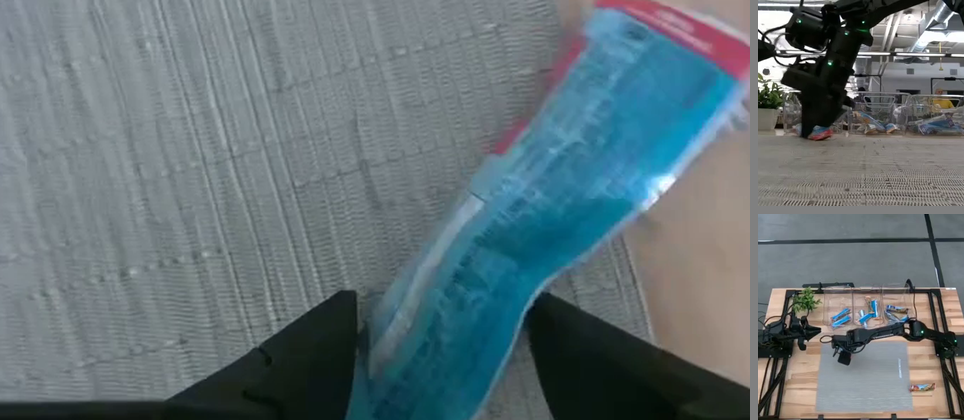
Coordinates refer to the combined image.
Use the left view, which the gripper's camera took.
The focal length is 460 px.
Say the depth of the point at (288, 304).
Around 109 mm.
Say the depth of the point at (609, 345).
Around 73 mm.
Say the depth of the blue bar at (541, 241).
Around 96 mm.
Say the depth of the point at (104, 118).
Around 115 mm.
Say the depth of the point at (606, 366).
Around 71 mm.
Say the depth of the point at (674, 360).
Around 68 mm.
